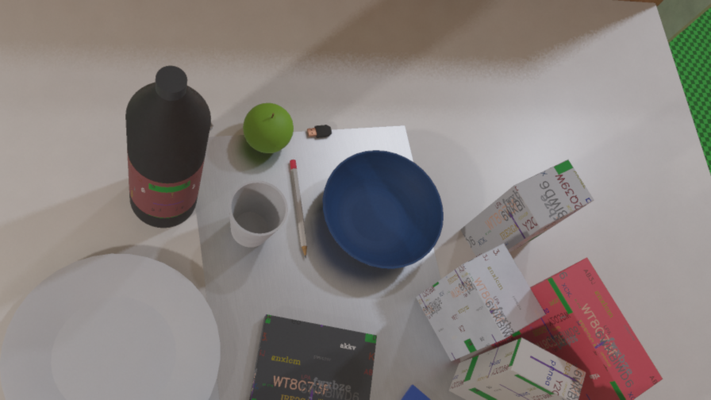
**What distance is pixel (533, 271) from the camera at? Roughly is fine.**
108 centimetres.

**What's the range from the camera to the bowl at (382, 209)? Roughly is fine.**
104 centimetres.

**The pencil at (298, 206) or the bottle at (166, 148), which one's closer?**
The bottle.

**Would the USB stick at (320, 131) be farther from the viewpoint than pixel (62, 294)?**
Yes.

**How far away from the viewer does pixel (176, 200) sit? Roughly is fine.**
87 centimetres.

